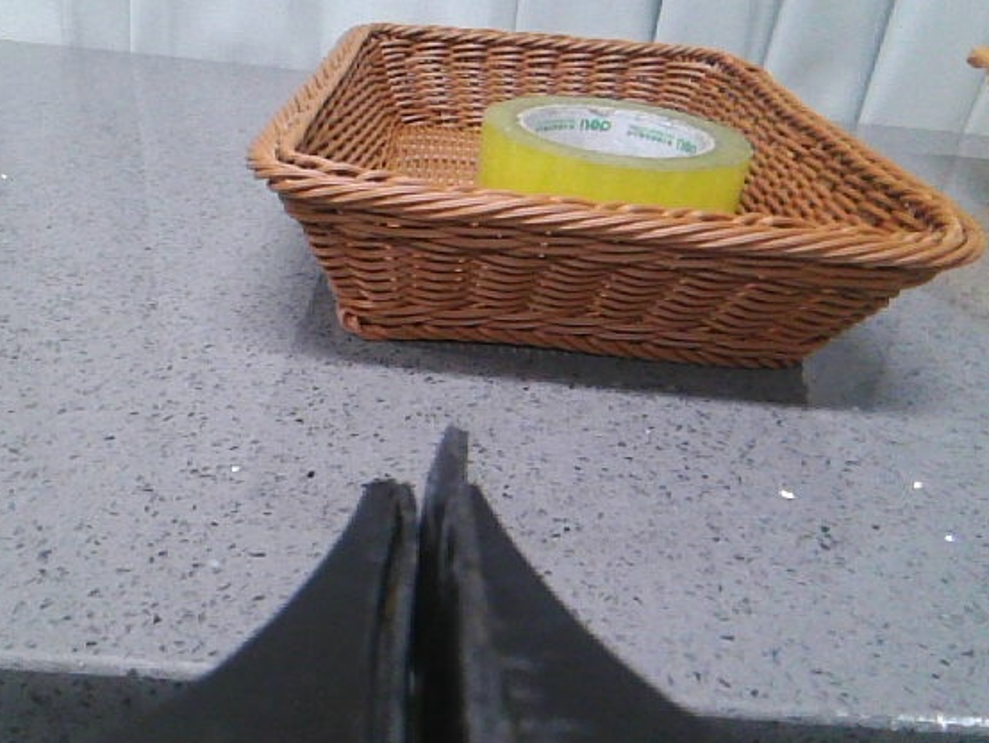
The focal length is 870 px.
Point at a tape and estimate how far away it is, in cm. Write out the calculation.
Position in the image: (650, 163)
Endpoints: (483, 136), (749, 167)
Span in the image = √((749 − 483)² + (167 − 136)²) = 268 px
Real span ≈ 10.3 cm
Distance = focal length × real span / span in the image = 870 × 10.3 / 268 = 33.4 cm
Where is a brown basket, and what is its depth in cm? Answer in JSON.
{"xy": [427, 256], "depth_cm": 28.0}
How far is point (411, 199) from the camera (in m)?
0.259
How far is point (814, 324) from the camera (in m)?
0.300
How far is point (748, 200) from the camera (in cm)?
42.0
